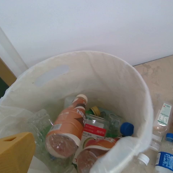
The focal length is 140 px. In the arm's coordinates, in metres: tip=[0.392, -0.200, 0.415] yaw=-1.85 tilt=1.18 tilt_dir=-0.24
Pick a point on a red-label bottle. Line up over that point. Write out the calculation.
Red-label bottle: at (93, 131)
Where the gripper would land: (108, 168)
Gap right in the image ≈ -0.037 m
Gap up in the image ≈ 0.097 m
Image right, in the arm's axes = (cos(yaw), sin(yaw)) = (cos(-1.85), sin(-1.85)) = (-0.276, -0.961)
Image up, in the arm's axes = (-sin(yaw), cos(yaw)) = (0.961, -0.276)
Move = gap right × image right + gap up × image up = -0.037 × (-0.276, -0.961) + 0.097 × (0.961, -0.276) = (0.103, 0.009) m
Goal = tip + move = (0.392, -0.200) + (0.103, 0.009) = (0.495, -0.191) m
Length of the move = √(0.103² + 0.009²) = 0.103 m
Already lined up (within 0.02 m)? 0.103 ≥ 0.02, so no
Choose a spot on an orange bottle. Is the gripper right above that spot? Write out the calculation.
Orange bottle: at (65, 127)
Where the gripper would land: (108, 168)
Gap right in the image ≈ -0.073 m
Gap up in the image ≈ 0.067 m
Image right, in the arm's axes = (cos(yaw), sin(yaw)) = (cos(-1.85), sin(-1.85)) = (-0.276, -0.961)
Image up, in the arm's axes = (-sin(yaw), cos(yaw)) = (0.961, -0.276)
Move = gap right × image right + gap up × image up = -0.073 × (-0.276, -0.961) + 0.067 × (0.961, -0.276) = (0.085, 0.052) m
Goal = tip + move = (0.392, -0.200) + (0.085, 0.052) = (0.477, -0.148) m
Length of the move = √(0.085² + 0.052²) = 0.100 m
Lined up (within 0.02 m)? 0.100 ≥ 0.02, so no
